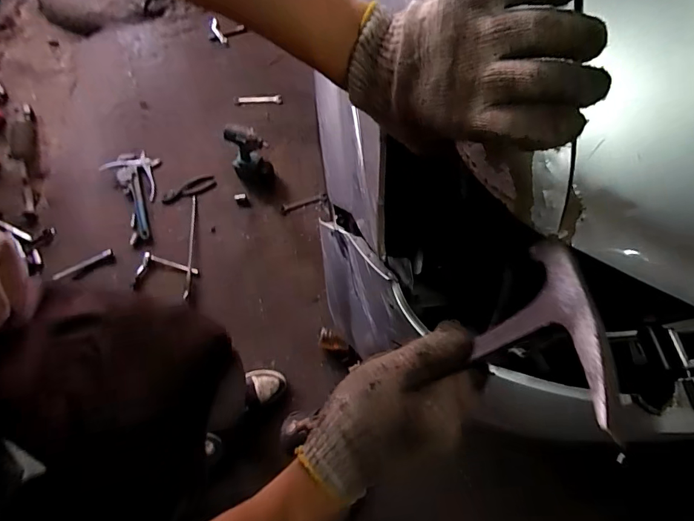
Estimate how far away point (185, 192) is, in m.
1.542
